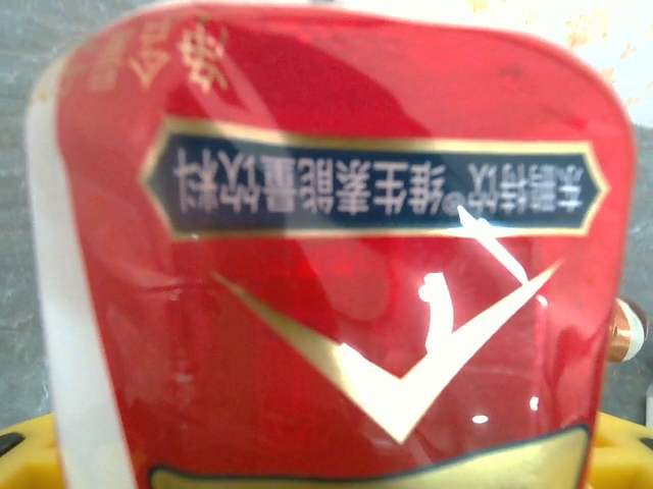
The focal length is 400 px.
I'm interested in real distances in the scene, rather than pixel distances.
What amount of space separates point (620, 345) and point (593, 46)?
15.84 inches

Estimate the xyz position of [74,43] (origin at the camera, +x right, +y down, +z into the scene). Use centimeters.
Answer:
(-25.1, -20.6, 40.5)

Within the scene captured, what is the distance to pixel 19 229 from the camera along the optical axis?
30.3 cm

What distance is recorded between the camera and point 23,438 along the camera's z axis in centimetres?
6.3

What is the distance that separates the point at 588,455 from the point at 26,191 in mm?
387

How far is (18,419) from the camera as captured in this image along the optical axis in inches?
9.79

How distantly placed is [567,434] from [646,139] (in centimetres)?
71.7

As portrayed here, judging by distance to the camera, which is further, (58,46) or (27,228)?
(58,46)

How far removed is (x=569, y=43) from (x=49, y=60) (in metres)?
0.604

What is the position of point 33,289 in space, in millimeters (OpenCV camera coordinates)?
(-207, 32, 286)

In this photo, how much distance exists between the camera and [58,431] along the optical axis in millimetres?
65

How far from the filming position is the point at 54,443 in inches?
2.43

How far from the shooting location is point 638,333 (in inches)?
12.98

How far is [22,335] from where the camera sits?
27.0cm

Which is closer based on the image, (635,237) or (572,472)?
(572,472)

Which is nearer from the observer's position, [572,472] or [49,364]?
[572,472]

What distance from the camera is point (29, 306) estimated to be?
28.0 centimetres
